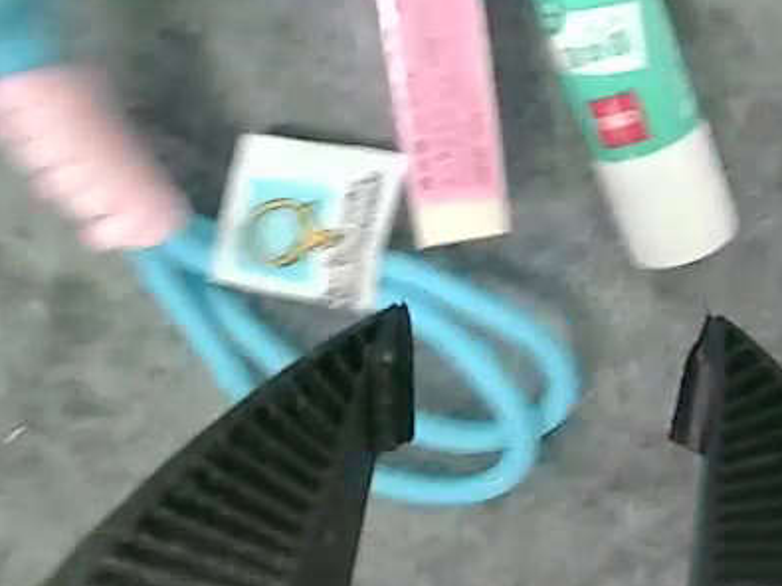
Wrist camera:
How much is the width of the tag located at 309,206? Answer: 3.0 cm
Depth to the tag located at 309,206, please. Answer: 15.3 cm
